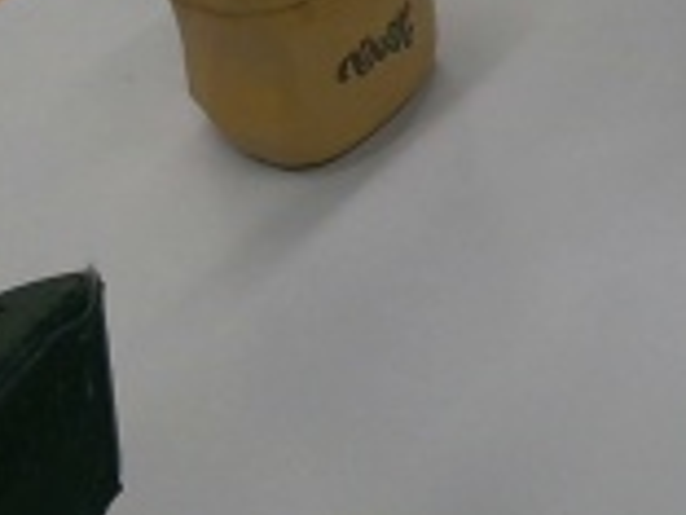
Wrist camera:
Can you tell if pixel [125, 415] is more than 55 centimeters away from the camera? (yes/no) no
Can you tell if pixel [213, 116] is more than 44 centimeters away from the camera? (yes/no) no
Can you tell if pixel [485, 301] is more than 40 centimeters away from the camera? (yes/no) no
